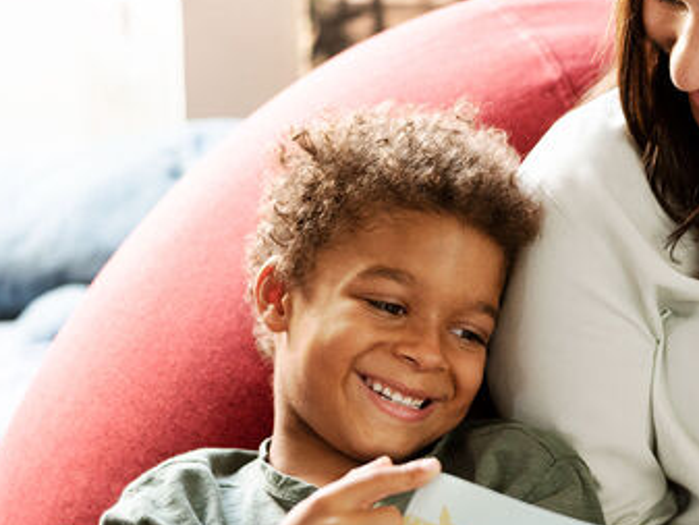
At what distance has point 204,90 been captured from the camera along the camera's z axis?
2.84 meters

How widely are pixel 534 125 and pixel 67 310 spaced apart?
3.35ft

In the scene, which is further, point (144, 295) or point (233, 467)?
point (144, 295)

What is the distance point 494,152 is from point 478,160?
0.09 ft

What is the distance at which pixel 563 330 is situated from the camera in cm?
107

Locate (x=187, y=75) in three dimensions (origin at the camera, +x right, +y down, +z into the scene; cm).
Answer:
(-25, -29, 282)

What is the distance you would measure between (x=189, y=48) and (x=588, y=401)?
184 centimetres

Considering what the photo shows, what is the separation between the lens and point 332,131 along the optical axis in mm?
1136

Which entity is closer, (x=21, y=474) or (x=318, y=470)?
(x=318, y=470)

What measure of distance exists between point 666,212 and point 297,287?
0.23 meters

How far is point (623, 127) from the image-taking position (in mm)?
1126

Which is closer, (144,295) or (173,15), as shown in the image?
(144,295)

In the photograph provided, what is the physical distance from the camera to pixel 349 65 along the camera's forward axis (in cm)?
148

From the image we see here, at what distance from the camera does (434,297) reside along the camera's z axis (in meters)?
1.06

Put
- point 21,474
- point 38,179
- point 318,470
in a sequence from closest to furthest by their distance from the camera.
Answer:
1. point 318,470
2. point 21,474
3. point 38,179

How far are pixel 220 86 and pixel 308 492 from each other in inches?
72.9

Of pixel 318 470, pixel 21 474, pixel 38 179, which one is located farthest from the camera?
pixel 38 179

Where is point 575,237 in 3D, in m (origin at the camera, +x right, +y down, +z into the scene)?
(0.14, -0.01, 1.08)

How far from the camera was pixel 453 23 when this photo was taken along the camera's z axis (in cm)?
149

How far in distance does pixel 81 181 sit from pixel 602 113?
4.54ft

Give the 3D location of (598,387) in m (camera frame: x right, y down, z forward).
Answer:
(0.15, 0.07, 1.07)

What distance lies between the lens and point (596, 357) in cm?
107

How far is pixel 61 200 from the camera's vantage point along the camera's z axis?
2405mm
